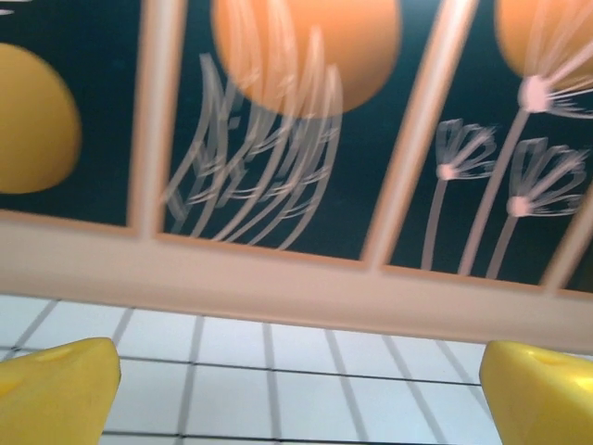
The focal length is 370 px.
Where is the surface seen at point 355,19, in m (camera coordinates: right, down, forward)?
(0.075, -0.254, 0.451)

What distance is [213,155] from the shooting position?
490 mm

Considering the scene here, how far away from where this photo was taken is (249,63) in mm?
454

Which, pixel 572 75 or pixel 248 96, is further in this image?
pixel 572 75

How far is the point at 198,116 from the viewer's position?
469mm

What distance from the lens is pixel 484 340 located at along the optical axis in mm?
663

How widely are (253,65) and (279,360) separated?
38.6 cm

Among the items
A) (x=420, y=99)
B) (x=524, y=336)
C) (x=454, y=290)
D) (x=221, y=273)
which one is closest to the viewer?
(x=420, y=99)

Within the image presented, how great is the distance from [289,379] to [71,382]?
0.429m

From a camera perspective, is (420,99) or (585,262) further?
(585,262)

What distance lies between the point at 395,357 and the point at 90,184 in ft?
1.648

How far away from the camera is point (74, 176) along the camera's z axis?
476mm

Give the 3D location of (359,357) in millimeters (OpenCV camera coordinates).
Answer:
(97, 196, 541)

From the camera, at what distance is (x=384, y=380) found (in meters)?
0.506

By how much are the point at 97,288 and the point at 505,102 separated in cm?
64.7

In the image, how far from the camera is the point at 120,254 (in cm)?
52.3

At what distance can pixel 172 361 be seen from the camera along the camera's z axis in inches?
17.89
